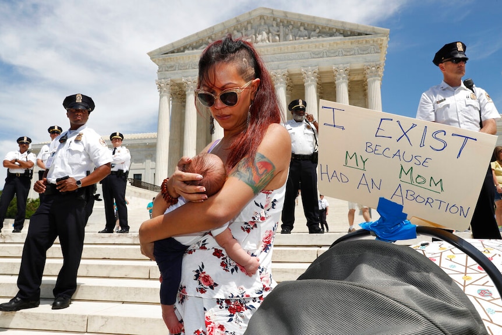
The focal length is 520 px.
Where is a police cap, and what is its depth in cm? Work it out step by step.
Pixel: (450, 52)
Edges: (432, 60), (466, 46)
Apparent size = √((466 - 432)² + (60 - 46)²) = 37 px
True size ≈ 26.8 cm
Distance = focal length · true size / apparent size = 520 · 26.8 / 37 = 376.6 cm
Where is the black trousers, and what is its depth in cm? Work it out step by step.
Pixel: (44, 236)
Edges: (35, 299), (71, 192)
Apparent size = √((71 - 35)² + (299 - 192)²) = 113 px
True size ≈ 84.0 cm
Distance = focal length · true size / apparent size = 520 · 84.0 / 113 = 386.5 cm
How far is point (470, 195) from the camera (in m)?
1.912
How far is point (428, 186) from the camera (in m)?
1.936
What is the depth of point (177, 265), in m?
2.129
